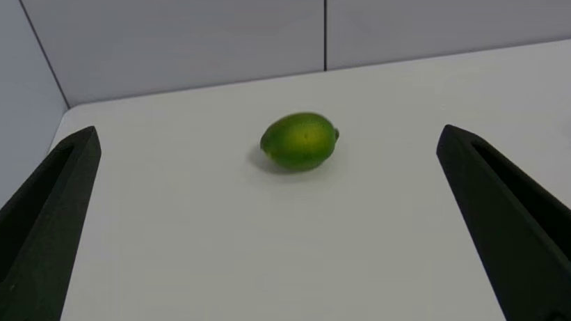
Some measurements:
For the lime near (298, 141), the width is 0.073 m.
